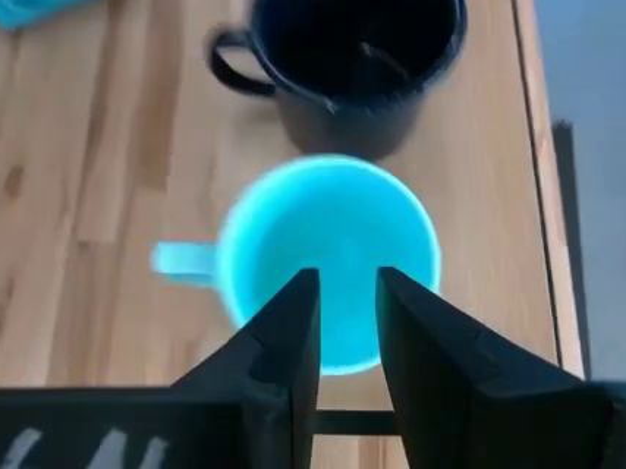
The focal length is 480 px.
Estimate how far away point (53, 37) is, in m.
0.503
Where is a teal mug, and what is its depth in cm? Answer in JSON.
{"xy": [330, 217], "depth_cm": 21.5}
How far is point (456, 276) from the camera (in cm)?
27.1
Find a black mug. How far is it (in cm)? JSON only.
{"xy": [352, 37], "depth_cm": 30.2}
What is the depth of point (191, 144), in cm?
46.2
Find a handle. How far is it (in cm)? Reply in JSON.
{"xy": [179, 258], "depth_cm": 20.3}
